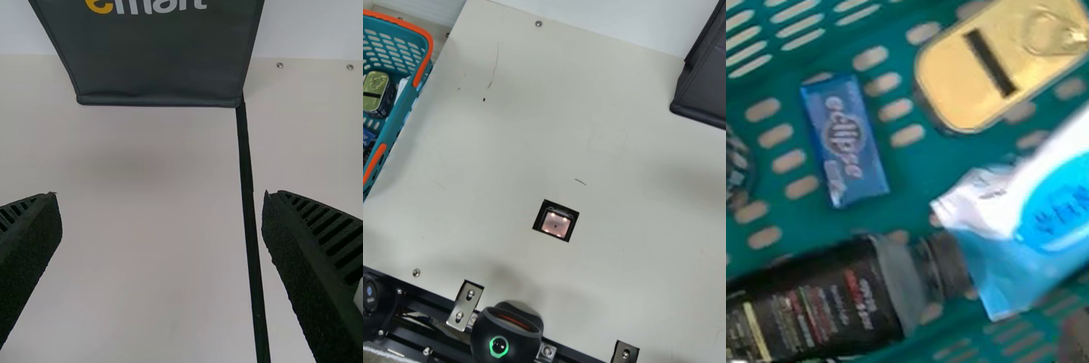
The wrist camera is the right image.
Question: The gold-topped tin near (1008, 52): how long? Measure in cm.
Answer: About 10.0 cm, I think.

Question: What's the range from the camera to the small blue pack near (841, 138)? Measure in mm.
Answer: Around 370 mm.

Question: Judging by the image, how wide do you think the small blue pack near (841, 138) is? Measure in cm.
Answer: Somewhere near 3.5 cm.

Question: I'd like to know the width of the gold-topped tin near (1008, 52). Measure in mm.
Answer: Something like 56 mm.

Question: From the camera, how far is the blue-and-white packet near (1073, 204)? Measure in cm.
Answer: 35.3 cm from the camera.

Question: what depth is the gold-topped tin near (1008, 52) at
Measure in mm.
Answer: Somewhere near 348 mm.

